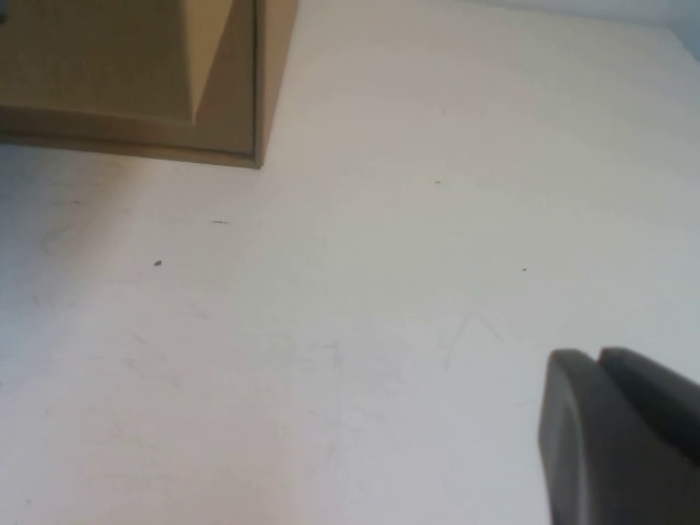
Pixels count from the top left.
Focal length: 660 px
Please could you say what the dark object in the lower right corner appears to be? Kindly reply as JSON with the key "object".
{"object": "robot gripper fingers"}
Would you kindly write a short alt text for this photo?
Brown box on a marked white surface
Distance between the spot at pixel (292, 151) and the box near (142, 78) please
[inches]
9.8
between the spot at pixel (282, 120) and the spot at pixel (221, 351) which is further from camera
spot at pixel (282, 120)
ok so the spot at pixel (487, 474) and the spot at pixel (292, 151), which one is further away from the camera in this shot
spot at pixel (292, 151)
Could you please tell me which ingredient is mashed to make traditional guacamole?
Avocado
The box near (142, 78) or the spot at pixel (95, 252): which one is nearer the camera?
box near (142, 78)
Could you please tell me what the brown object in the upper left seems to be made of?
It seems to be made of cardboard.
